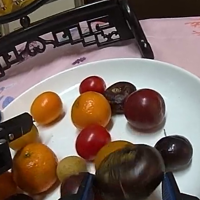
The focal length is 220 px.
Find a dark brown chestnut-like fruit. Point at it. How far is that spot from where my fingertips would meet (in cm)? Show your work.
Where the fingertips would meet: pixel (131, 183), depth ≈ 12.9 cm
Dark brown chestnut-like fruit: pixel (129, 174), depth ≈ 11.1 cm
Forward = object depth - fingertip depth = 11.1 - 12.9 = -1.8 cm
Right of the fingertips ≈ -0.1 cm
Down from the fingertips ≈ -1.0 cm
Straight-line distance = sqrt(forward^2 + right^2 + down^2) = sqrt((-1.8)^2 + (-0.1)^2 + (-1.0)^2) = 2.1 cm
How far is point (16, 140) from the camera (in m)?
0.192
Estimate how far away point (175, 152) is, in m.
0.158
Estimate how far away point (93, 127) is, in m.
0.190
